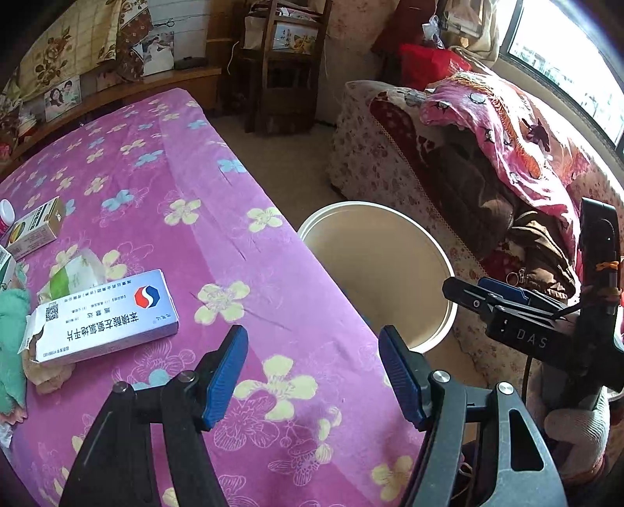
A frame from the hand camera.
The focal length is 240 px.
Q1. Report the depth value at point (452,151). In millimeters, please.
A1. About 436 mm from the camera.

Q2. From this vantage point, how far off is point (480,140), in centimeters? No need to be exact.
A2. Point (480,140) sits about 39 cm away.

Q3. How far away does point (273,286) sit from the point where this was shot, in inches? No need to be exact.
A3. Somewhere near 7 in.

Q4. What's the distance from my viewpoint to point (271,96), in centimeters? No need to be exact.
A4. It's roughly 101 cm from the lens.

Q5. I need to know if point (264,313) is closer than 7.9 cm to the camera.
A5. No

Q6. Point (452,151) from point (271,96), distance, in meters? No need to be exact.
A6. 1.00 m or so.

